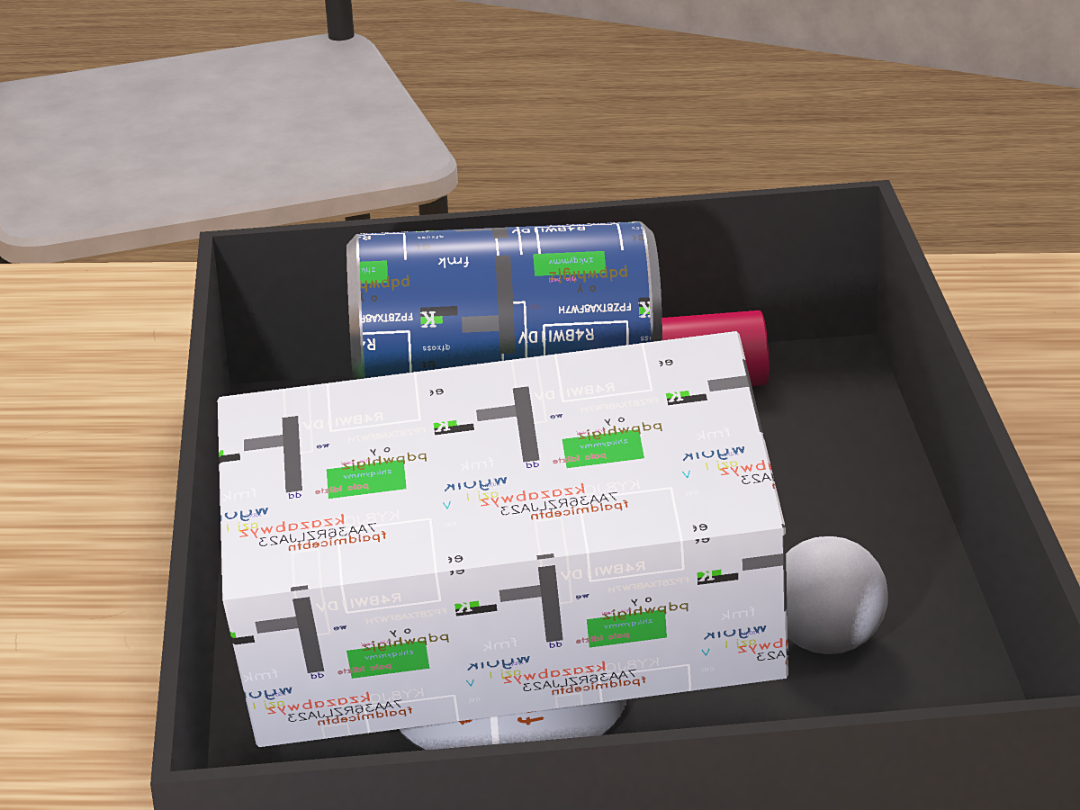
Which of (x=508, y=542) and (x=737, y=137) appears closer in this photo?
(x=508, y=542)

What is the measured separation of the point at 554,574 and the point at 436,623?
4.2 cm

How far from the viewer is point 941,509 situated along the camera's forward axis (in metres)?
1.069

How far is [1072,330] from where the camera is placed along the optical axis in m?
1.205

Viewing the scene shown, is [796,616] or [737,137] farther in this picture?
[737,137]

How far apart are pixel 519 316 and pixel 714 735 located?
0.893ft

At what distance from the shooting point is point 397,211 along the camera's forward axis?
141.65 inches

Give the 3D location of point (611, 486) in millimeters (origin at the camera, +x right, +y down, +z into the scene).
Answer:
(23, 26, 876)

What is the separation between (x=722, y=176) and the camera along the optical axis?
143.46 inches

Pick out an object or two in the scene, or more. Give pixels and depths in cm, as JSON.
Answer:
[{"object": "can", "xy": [499, 294], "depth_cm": 104.8}, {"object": "box", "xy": [500, 539], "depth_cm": 86.3}]

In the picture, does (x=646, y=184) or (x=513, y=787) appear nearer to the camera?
(x=513, y=787)

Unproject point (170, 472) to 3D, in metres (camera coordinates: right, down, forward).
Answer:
(-0.155, 0.029, 1.132)

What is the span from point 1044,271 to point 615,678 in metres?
0.445

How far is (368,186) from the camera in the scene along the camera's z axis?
2534 millimetres

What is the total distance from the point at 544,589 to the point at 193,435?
0.196 meters

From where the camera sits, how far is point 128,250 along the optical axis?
249.0 centimetres

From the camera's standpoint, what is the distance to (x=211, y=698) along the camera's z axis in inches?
38.52

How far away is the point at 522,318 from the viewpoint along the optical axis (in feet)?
3.441
